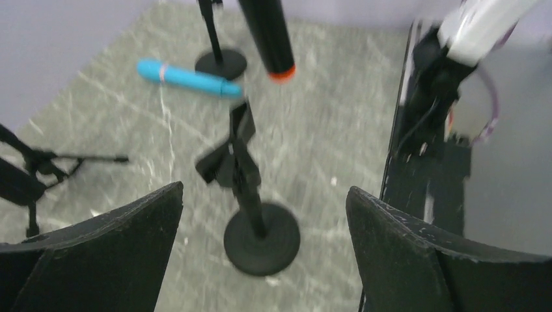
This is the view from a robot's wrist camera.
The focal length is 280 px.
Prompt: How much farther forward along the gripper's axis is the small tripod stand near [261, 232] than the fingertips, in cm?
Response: Approximately 8.0 cm

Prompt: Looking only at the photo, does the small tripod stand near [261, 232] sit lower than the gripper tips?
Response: Yes

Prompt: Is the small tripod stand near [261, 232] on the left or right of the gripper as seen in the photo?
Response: Left

